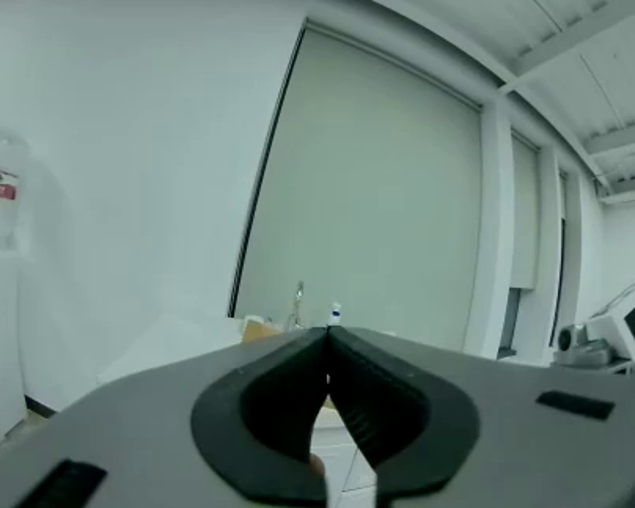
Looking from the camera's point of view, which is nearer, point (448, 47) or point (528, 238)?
point (448, 47)

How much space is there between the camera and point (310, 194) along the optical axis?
111.7cm

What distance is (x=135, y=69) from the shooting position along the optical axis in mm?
720

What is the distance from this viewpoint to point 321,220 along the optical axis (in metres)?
1.136

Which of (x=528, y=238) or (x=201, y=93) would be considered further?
(x=528, y=238)

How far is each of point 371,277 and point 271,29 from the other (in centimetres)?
139.4

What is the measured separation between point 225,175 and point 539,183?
2714mm

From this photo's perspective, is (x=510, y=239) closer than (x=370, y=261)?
No

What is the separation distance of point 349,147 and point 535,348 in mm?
2358

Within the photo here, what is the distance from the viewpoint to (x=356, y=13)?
98.0cm

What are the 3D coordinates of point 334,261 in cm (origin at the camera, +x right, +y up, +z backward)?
(8.0, -3.9, -116.0)

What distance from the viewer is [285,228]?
1.089 m

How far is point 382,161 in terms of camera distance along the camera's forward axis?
4.012 ft

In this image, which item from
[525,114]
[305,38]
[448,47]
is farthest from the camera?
[525,114]

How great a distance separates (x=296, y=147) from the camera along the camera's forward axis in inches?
42.88

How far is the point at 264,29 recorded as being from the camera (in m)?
0.861

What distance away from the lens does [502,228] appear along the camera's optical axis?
133.4 centimetres

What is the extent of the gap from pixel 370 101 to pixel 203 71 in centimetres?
91.7

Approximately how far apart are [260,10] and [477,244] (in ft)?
6.446

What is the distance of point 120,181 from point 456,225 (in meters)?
1.794

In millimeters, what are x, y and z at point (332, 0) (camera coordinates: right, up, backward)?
(73, 1495, -942)

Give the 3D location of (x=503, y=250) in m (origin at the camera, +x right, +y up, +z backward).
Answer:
(1.241, -0.013, -1.340)

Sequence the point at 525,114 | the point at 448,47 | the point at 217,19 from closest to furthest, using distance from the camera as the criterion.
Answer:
the point at 217,19
the point at 448,47
the point at 525,114
